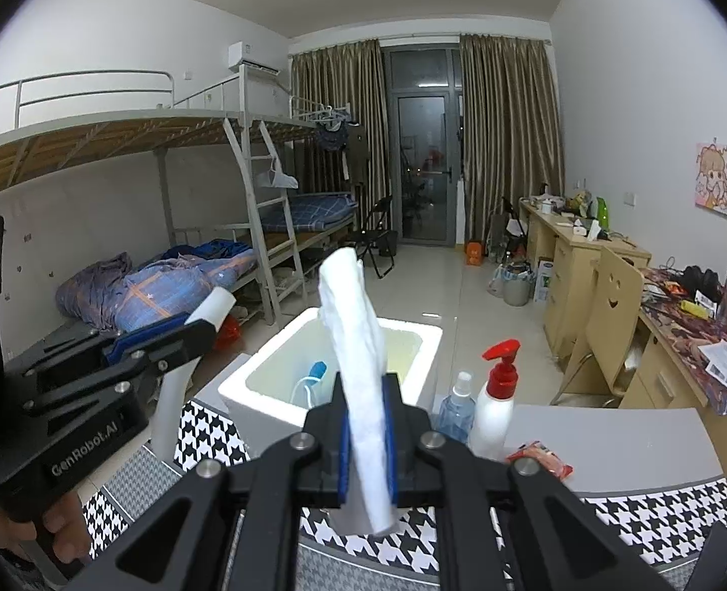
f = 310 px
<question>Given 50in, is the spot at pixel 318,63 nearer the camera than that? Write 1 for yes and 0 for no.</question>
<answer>0</answer>
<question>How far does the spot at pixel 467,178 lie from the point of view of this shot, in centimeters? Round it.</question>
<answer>325cm</answer>
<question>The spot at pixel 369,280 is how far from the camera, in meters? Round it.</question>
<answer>2.93m</answer>
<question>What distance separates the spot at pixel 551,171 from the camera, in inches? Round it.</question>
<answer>111in</answer>
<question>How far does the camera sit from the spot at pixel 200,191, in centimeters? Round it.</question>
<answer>246cm</answer>
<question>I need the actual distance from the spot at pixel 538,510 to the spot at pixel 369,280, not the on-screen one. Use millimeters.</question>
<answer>2892mm</answer>
